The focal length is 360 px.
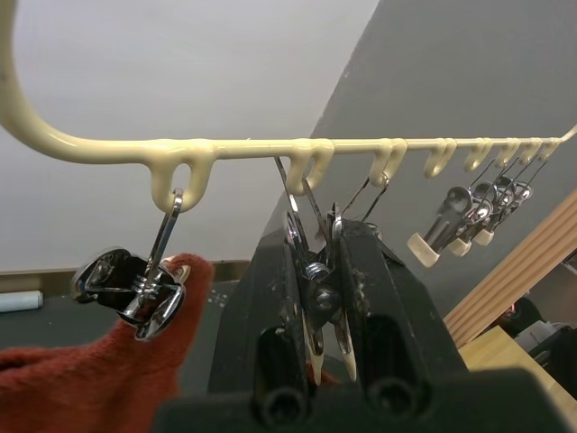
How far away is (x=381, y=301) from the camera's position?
66 mm

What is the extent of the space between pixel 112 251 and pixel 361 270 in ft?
0.249

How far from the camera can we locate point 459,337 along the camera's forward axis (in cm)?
46.5

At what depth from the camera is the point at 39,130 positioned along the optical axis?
3.06 inches

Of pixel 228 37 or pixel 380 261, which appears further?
pixel 228 37

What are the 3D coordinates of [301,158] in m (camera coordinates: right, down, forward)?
(0.002, -0.017, 0.109)

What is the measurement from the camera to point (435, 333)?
0.064m

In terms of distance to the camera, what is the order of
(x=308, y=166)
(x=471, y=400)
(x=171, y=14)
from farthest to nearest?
(x=171, y=14), (x=308, y=166), (x=471, y=400)

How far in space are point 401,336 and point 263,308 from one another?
25 mm

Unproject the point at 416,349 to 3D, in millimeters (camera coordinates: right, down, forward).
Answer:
(20, 23, 60)

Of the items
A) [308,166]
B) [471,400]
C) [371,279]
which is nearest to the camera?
[471,400]

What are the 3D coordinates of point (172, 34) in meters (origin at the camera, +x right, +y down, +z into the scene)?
(-0.225, -0.326, 0.642)

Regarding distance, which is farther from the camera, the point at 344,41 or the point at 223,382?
the point at 344,41

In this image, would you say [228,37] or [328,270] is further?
[228,37]

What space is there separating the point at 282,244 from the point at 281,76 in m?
0.791

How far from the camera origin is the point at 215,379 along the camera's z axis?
62 millimetres

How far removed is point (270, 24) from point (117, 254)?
0.722 meters

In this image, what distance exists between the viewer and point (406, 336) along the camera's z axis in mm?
61

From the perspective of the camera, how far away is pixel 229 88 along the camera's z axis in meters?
0.774

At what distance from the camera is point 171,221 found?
107 mm

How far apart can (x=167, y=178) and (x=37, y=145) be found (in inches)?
1.15

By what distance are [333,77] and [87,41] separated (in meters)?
0.527

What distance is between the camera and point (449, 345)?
6.3 cm
